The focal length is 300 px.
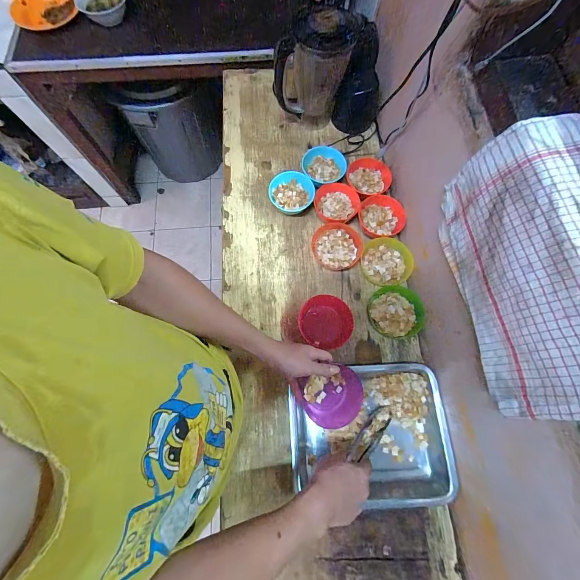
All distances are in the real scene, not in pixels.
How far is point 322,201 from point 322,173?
7.9cm

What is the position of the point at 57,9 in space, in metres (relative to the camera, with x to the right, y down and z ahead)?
(-0.798, -0.960, 0.925)

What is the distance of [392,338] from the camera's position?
70.2 centimetres

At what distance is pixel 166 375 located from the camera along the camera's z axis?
0.288m

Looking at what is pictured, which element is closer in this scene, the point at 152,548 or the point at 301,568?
the point at 152,548

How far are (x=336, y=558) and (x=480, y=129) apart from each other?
77.8cm

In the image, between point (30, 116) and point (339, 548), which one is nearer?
point (339, 548)

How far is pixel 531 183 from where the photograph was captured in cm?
39.3

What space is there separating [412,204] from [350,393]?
468 mm

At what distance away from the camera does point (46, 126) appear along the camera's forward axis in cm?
103.9

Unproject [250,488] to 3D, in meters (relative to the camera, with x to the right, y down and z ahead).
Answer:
(-0.080, 0.388, 0.616)

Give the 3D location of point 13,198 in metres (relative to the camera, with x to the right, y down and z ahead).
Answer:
(-0.198, -0.066, 0.200)

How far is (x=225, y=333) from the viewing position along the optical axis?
0.478 meters

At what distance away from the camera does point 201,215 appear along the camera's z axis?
5.166ft

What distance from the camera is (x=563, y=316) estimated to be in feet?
1.204

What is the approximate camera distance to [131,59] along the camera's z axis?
0.843 m

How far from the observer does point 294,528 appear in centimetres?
40.1

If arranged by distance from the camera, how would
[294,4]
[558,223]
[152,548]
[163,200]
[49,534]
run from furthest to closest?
[163,200] > [294,4] > [558,223] > [152,548] > [49,534]

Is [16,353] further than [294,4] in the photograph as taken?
No

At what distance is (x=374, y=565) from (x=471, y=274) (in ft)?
1.808

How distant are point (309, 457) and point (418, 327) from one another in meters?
0.356

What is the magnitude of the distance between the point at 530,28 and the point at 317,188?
1.488ft

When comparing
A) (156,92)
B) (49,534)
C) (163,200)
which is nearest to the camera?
(49,534)
